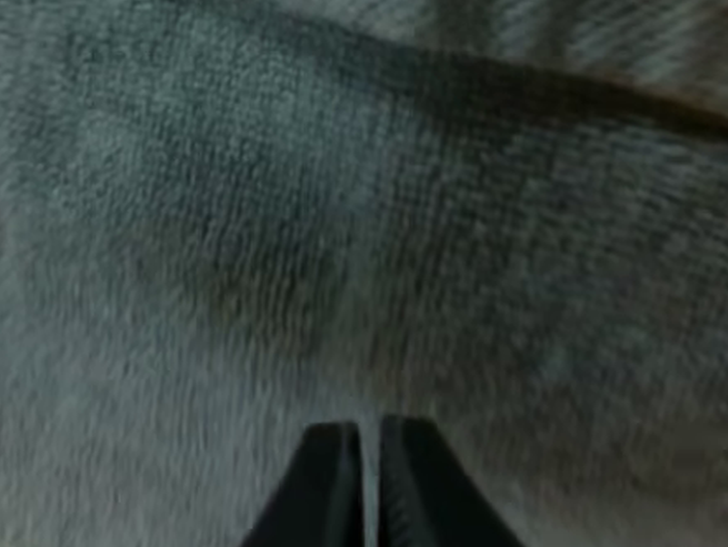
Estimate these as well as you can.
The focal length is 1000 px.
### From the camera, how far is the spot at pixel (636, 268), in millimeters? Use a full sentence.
The estimated depth of the spot at pixel (636, 268) from the camera is 152 millimeters.

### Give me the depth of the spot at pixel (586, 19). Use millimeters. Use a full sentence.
The distance from the camera to the spot at pixel (586, 19) is 145 millimeters.

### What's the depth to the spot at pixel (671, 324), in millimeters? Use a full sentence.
The estimated depth of the spot at pixel (671, 324) from the camera is 152 millimeters.

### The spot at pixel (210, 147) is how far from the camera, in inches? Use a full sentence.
The spot at pixel (210, 147) lies at roughly 6.7 inches from the camera.

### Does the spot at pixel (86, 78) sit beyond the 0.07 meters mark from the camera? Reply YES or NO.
YES

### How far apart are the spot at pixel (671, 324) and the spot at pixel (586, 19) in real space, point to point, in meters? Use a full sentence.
The 3D distance between the spot at pixel (671, 324) and the spot at pixel (586, 19) comes to 0.046 meters.

